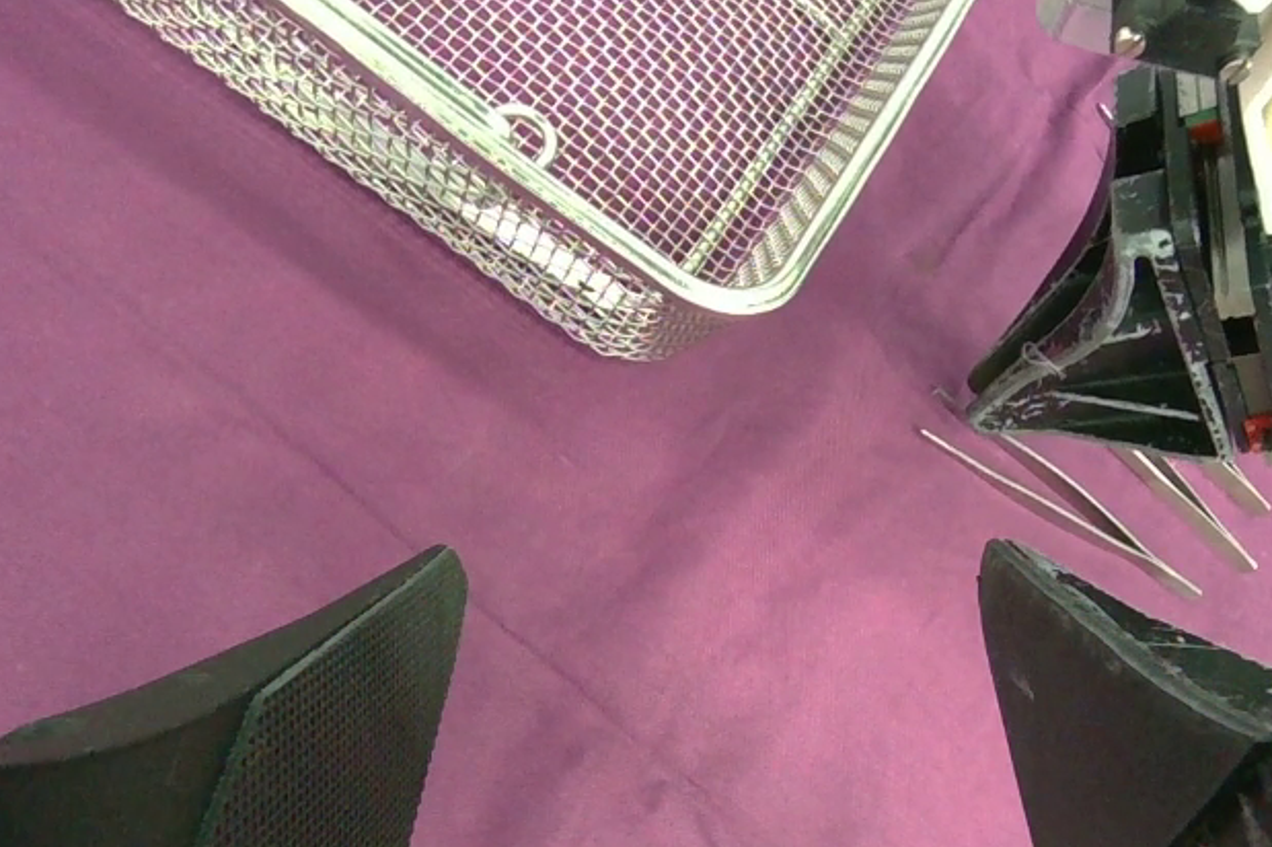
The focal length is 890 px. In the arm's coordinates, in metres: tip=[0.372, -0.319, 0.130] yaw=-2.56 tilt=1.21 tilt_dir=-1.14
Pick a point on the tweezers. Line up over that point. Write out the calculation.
Tweezers: at (1086, 519)
Spot straight below the gripper: (576, 631)
Error right in the image ≈ 0.191 m
Error up in the image ≈ 0.049 m
Image right, in the arm's axes = (cos(yaw), sin(yaw)) = (cos(-2.56), sin(-2.56)) = (-0.836, -0.549)
Image up, in the arm's axes = (-sin(yaw), cos(yaw)) = (0.549, -0.836)
Move = error right * image right + error up * image up = 0.191 * (-0.836, -0.549) + 0.049 * (0.549, -0.836) = (-0.133, -0.146) m
New position = tip + move = (0.372, -0.319) + (-0.133, -0.146) = (0.239, -0.465) m
Distance to move = sqrt((-0.133)^2 + (-0.146)^2) = 0.197 m
Lined up before moving (within 0.02 m)? 0.197 >= 0.02, so no
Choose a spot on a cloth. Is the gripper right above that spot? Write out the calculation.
Cloth: at (196, 395)
Spot straight below the gripper: (576, 631)
Error right in the image ≈ -0.100 m
Error up in the image ≈ 0.052 m
Image right, in the arm's axes = (cos(yaw), sin(yaw)) = (cos(-2.56), sin(-2.56)) = (-0.836, -0.549)
Image up, in the arm's axes = (-sin(yaw), cos(yaw)) = (0.549, -0.836)
Move = error right * image right + error up * image up = -0.100 * (-0.836, -0.549) + 0.052 * (0.549, -0.836) = (0.112, 0.011) m
New position = tip + move = (0.372, -0.319) + (0.112, 0.011) = (0.484, -0.308) m
Distance to move = sqrt(0.112^2 + 0.011^2) = 0.113 m
Lined up (within 0.02 m)? 0.113 >= 0.02, so no
